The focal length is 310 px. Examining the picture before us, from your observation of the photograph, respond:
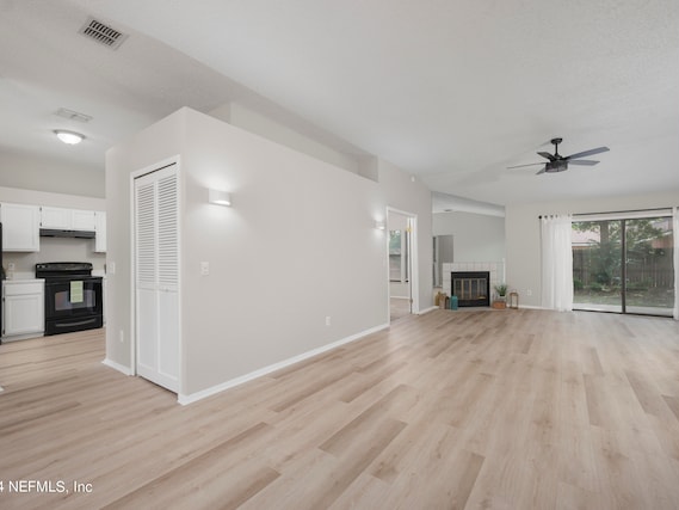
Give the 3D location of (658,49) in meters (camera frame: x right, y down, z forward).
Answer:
(2.54, -1.64, 2.46)

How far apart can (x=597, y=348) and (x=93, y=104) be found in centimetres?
702

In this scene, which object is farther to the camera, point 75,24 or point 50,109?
point 50,109

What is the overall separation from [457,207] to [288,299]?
7.46 meters

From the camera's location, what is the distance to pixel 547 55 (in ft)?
8.49

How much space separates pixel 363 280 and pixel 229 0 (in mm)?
3779

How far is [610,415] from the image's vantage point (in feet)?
7.92

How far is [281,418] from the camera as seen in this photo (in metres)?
2.40

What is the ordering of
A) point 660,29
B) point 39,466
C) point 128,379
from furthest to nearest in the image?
point 128,379 > point 660,29 > point 39,466

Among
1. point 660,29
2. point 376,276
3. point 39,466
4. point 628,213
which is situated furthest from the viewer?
point 628,213

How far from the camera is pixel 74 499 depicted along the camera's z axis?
5.23ft

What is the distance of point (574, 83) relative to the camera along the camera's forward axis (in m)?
2.97

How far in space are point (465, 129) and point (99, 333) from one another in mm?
6456

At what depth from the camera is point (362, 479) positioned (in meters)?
1.72

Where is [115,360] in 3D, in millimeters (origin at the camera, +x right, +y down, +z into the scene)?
(-2553, 1196, 3585)

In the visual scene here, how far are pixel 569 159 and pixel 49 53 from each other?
5816 millimetres

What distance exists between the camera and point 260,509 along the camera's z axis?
1514 mm

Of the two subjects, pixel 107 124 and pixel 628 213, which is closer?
pixel 107 124

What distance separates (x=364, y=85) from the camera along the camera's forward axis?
313 centimetres

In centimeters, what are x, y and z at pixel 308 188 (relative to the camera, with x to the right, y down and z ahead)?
(-39, -85, 398)

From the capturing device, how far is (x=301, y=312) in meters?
3.86

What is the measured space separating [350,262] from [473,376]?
7.42 feet

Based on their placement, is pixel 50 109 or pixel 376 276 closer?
pixel 50 109
